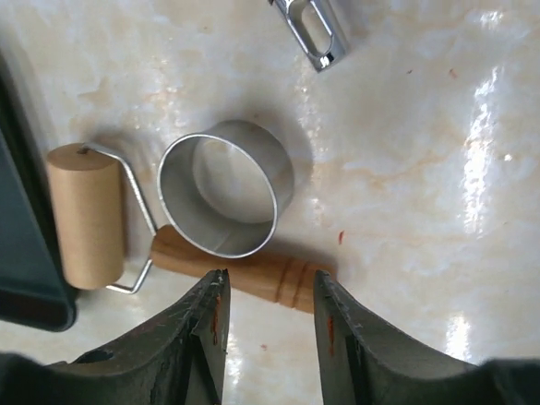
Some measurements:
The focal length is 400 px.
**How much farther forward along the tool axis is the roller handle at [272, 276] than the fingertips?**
0.049 m

